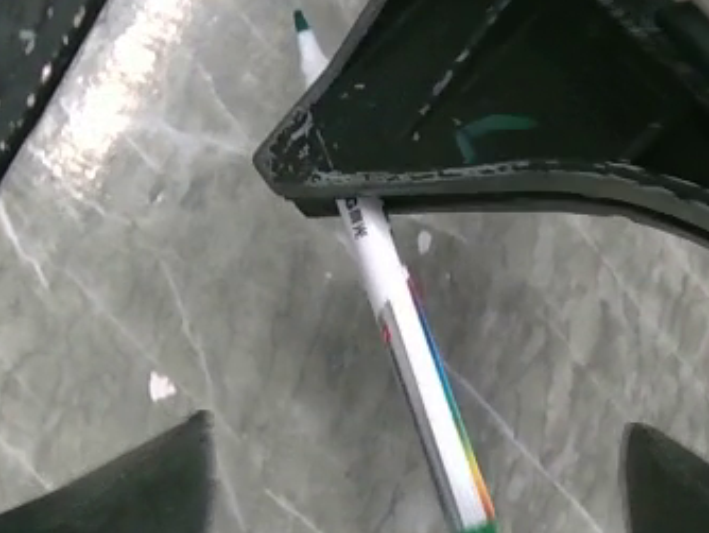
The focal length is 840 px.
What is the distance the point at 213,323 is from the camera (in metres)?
0.29

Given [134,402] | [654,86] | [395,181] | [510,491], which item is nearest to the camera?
[654,86]

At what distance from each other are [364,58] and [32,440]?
0.17 metres

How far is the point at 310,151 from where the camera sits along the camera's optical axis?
0.19 meters

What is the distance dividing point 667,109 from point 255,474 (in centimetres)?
19.4

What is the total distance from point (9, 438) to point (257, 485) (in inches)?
3.15

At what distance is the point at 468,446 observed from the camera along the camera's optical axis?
0.17m

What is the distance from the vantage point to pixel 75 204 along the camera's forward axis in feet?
0.94

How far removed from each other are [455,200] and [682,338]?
0.19 m

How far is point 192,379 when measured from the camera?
0.29 m

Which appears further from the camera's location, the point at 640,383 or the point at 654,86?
the point at 640,383

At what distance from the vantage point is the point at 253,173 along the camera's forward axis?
0.30 m

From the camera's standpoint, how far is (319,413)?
294 mm

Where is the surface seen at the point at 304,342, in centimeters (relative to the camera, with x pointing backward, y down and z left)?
(-29.7, 2.7, 1.7)

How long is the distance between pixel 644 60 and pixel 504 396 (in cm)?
18.3

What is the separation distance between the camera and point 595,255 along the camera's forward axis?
1.065ft

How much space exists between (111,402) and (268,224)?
8.0 centimetres

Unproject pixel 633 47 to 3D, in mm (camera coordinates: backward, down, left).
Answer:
(-147, -39, -49)

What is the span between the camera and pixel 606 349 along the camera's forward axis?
1.050ft

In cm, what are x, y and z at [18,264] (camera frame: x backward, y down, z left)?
(-28.1, 0.0, 10.8)

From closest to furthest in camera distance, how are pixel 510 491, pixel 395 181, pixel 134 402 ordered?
pixel 395 181 → pixel 134 402 → pixel 510 491

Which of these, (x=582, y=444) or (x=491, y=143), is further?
(x=582, y=444)

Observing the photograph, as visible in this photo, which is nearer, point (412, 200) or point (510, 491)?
point (412, 200)
